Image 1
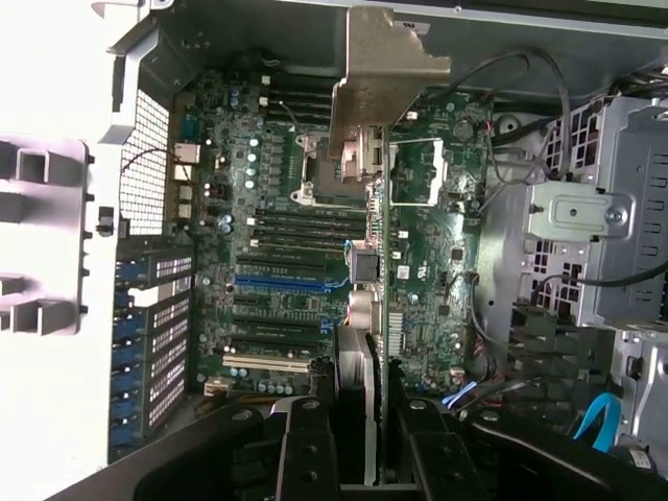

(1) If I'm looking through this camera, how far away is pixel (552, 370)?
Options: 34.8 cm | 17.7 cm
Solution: 34.8 cm
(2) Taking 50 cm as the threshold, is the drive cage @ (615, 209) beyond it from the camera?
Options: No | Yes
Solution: No
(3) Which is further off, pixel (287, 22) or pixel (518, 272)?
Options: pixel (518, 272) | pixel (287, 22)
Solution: pixel (518, 272)
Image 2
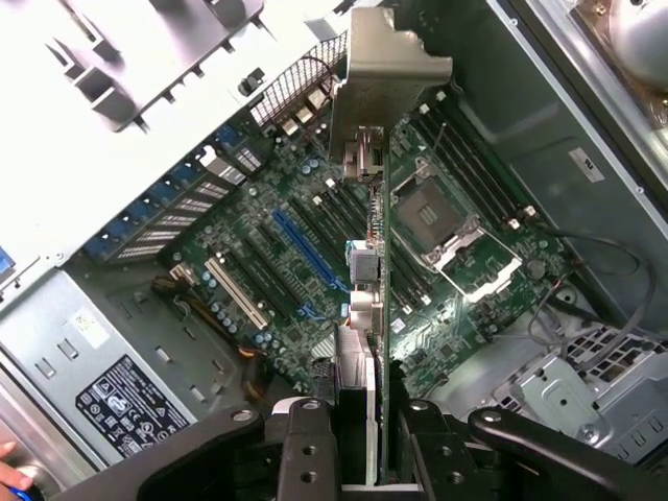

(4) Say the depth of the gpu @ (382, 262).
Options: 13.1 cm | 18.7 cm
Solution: 13.1 cm
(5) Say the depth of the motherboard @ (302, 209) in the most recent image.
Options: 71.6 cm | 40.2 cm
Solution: 40.2 cm
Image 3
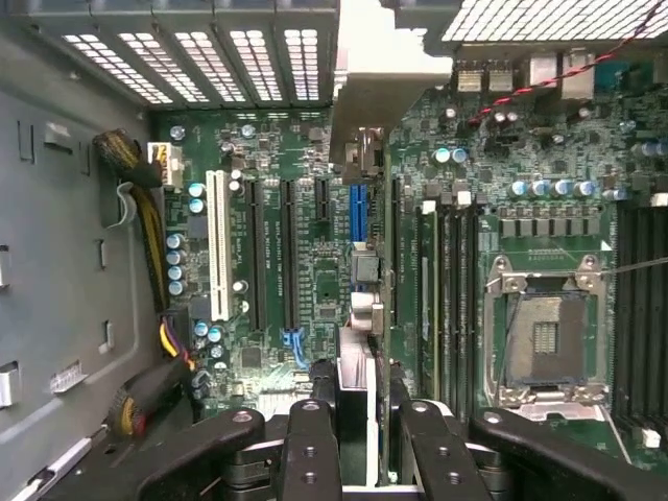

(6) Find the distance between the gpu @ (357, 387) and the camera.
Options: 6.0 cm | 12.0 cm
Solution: 12.0 cm
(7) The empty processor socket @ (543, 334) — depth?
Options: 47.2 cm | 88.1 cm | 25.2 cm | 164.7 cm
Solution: 25.2 cm
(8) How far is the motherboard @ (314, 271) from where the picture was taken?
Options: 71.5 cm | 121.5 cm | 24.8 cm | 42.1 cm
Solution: 24.8 cm
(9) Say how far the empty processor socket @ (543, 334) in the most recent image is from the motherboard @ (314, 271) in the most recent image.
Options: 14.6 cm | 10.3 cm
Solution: 14.6 cm
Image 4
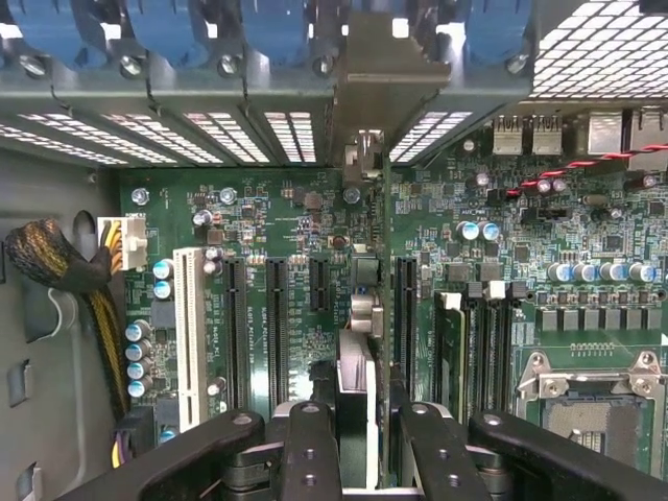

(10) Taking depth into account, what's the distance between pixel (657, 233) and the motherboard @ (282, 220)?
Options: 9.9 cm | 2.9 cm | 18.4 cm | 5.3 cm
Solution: 18.4 cm
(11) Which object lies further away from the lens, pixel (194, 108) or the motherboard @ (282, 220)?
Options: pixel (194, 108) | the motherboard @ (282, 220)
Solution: the motherboard @ (282, 220)
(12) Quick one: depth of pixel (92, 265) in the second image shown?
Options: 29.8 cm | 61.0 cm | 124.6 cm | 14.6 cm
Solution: 29.8 cm
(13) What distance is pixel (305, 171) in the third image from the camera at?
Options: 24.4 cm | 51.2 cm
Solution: 24.4 cm
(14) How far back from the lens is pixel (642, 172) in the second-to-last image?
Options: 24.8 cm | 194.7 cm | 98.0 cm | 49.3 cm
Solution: 24.8 cm
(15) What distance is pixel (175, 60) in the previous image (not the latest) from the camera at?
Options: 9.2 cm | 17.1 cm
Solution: 17.1 cm
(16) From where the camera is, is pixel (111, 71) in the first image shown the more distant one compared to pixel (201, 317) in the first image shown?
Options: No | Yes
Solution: No
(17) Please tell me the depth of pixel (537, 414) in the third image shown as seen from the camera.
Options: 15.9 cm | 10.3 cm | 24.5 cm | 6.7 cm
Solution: 24.5 cm
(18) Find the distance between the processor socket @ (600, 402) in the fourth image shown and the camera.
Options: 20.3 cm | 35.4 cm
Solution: 20.3 cm
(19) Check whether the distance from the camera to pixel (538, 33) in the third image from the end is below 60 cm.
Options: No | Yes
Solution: Yes
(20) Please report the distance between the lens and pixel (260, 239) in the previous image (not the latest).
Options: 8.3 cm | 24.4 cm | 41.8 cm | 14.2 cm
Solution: 24.4 cm
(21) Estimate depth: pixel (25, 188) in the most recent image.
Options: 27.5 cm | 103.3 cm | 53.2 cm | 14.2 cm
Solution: 14.2 cm
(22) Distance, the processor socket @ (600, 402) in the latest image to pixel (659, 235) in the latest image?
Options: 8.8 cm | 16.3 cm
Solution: 8.8 cm
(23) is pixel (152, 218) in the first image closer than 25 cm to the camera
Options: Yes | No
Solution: No
